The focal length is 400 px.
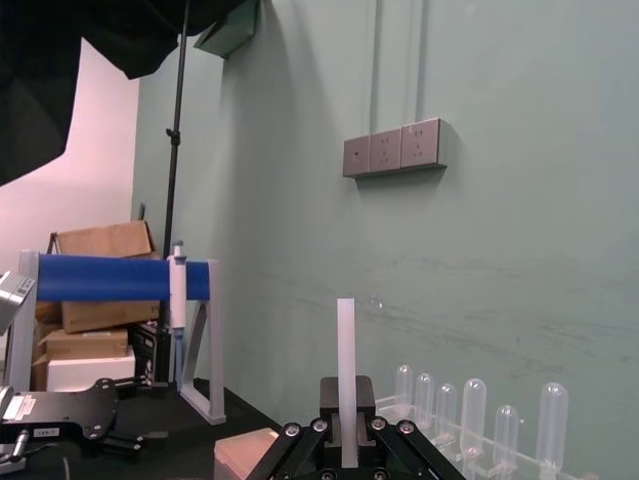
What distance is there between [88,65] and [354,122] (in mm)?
2112

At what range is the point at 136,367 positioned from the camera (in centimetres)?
175.3

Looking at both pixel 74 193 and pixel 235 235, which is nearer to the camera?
pixel 235 235

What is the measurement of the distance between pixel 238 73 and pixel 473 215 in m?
1.111

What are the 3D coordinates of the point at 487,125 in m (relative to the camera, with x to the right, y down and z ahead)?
(0.300, -0.204, 0.717)

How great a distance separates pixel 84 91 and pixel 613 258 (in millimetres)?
2673

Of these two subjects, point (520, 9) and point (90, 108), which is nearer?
point (520, 9)

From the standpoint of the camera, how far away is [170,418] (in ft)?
2.224

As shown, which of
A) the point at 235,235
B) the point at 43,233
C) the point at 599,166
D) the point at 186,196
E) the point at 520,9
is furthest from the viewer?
the point at 43,233

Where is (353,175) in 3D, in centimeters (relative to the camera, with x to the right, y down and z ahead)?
(7.9, -14.8, 93.8)

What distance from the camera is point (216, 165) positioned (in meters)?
1.584

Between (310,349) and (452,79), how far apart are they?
0.721m

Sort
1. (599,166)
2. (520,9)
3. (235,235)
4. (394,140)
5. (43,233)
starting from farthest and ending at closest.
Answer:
1. (43,233)
2. (235,235)
3. (394,140)
4. (520,9)
5. (599,166)

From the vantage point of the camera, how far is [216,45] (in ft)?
4.935

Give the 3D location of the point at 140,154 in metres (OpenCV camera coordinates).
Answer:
(-1.080, -0.518, 2.436)

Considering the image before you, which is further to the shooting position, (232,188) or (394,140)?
(232,188)

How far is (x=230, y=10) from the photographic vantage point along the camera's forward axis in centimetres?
132.7

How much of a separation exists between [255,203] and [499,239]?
32.91 inches

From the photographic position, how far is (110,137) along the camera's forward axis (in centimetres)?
243.0

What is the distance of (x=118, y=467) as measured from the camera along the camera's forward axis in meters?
0.529

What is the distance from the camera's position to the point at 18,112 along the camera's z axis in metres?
1.123

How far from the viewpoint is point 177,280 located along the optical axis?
2.169ft

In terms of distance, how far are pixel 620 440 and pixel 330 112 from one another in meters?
0.886
